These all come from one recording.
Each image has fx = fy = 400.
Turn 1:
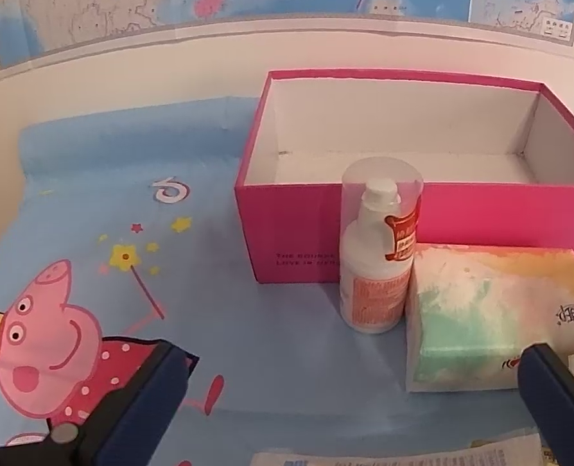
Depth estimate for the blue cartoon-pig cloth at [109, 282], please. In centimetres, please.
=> 31.1 centimetres
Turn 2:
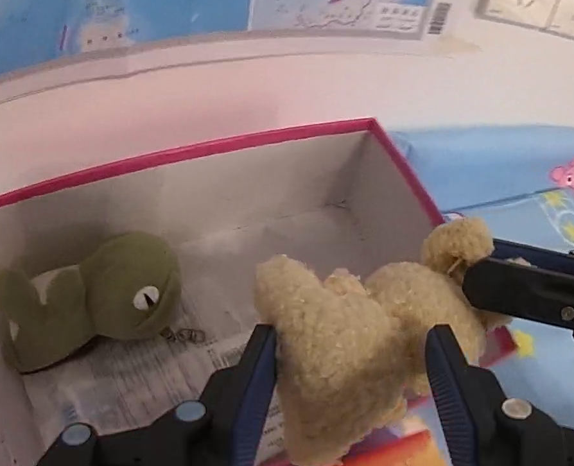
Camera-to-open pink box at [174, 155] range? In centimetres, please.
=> 22.0 centimetres
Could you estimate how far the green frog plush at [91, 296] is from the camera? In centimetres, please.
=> 20.1 centimetres
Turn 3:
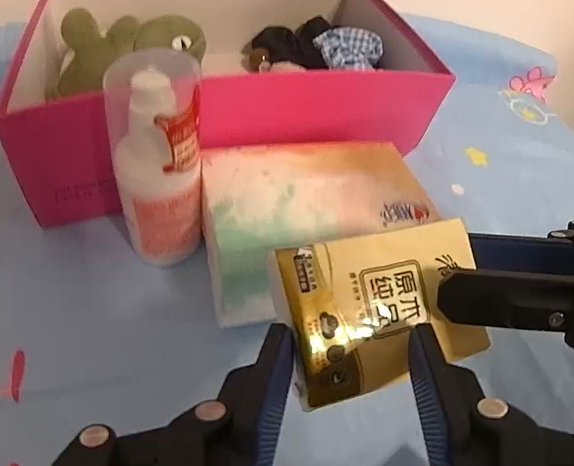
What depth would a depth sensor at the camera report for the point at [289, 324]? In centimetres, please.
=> 11.9 centimetres
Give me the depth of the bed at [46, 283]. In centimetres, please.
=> 20.2 centimetres
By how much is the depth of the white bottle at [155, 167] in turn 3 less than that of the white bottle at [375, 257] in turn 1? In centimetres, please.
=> 4.4 centimetres
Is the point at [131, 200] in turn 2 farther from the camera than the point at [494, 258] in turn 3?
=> yes
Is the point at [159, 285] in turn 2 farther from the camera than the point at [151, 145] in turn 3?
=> yes
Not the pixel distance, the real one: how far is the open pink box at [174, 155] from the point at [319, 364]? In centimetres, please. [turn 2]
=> 16.0 centimetres
